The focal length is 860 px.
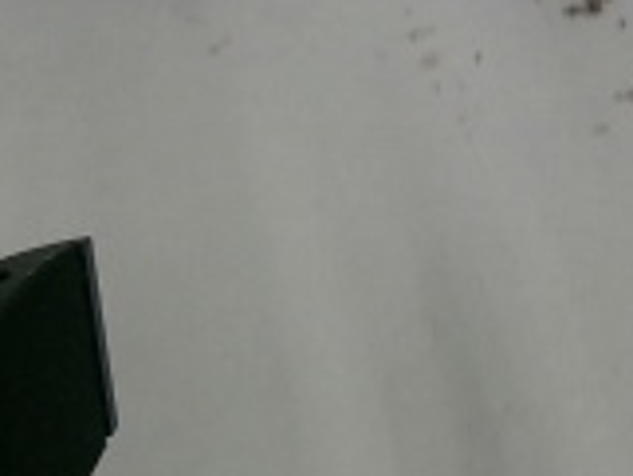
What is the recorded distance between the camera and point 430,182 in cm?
25.2

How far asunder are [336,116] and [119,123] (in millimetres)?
68

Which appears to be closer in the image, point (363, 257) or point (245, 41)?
point (363, 257)

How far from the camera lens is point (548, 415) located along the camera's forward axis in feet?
0.74

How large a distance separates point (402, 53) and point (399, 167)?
3.9 cm

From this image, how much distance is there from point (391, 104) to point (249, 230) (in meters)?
0.06

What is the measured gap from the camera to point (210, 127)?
0.885 ft

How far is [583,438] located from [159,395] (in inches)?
4.59

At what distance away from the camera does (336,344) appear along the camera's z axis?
0.24 m

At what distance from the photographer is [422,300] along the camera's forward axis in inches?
9.50

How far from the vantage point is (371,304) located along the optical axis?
9.59 inches

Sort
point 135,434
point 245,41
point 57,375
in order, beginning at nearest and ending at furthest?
point 57,375 < point 135,434 < point 245,41

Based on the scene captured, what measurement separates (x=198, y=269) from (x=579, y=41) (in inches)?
5.37

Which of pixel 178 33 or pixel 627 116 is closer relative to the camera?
pixel 627 116

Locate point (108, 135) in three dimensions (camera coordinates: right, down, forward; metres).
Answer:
(-0.064, -0.032, 0.274)

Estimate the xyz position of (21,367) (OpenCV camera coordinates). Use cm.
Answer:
(-2.7, 1.2, 8.5)

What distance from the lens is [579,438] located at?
0.22m

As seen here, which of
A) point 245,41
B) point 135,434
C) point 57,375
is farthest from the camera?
point 245,41

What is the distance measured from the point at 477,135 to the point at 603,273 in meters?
0.06

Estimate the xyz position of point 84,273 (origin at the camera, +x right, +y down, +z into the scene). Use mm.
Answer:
(-25, 4, 98)

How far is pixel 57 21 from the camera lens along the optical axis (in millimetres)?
291

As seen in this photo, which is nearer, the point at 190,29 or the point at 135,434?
the point at 135,434

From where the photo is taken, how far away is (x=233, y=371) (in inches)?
9.59
